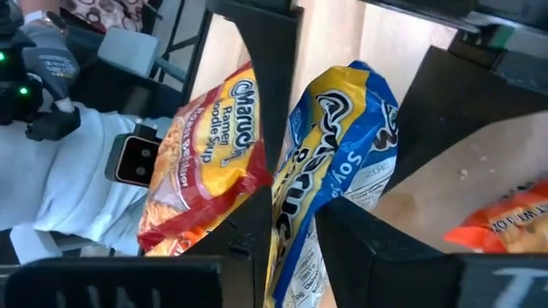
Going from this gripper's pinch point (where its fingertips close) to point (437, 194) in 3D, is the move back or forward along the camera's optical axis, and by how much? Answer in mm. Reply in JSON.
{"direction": "forward", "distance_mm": 37}

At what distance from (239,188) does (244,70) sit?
0.124 m

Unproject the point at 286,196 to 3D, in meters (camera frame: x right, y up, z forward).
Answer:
(0.005, -0.015, 0.098)

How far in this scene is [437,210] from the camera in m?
0.144

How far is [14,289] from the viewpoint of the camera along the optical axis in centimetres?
3.5

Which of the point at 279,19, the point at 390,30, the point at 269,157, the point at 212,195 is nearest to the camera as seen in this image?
the point at 279,19

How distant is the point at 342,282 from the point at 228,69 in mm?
244

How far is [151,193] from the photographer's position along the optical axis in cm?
19.9

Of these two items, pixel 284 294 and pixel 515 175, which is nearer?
pixel 284 294

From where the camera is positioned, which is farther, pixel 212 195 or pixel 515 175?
pixel 212 195

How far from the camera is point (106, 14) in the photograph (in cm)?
219.7

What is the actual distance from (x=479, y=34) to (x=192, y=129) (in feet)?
0.602

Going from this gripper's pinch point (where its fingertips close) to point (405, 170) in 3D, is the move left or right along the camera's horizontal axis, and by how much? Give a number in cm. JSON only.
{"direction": "right", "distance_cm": 4.5}

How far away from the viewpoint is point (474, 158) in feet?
0.463

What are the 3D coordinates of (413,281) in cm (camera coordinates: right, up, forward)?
(2.3, -2.1, 4.4)

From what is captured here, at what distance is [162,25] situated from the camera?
2.487 meters

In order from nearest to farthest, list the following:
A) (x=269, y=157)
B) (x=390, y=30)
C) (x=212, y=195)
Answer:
1. (x=269, y=157)
2. (x=212, y=195)
3. (x=390, y=30)

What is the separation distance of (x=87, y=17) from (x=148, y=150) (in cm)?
245.0

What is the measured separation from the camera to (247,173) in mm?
160

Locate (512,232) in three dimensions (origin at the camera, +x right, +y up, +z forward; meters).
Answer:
(0.086, -0.028, 0.099)

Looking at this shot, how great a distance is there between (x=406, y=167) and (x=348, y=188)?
0.124 ft

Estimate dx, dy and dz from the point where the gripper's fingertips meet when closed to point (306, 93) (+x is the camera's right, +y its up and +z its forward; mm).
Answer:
(3, 43, 4)

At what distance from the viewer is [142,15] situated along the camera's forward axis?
2460mm

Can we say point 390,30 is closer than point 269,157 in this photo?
No

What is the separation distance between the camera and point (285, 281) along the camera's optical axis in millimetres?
94

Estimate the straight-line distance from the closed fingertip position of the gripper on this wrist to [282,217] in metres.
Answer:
0.015

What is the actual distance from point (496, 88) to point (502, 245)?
5.9 centimetres
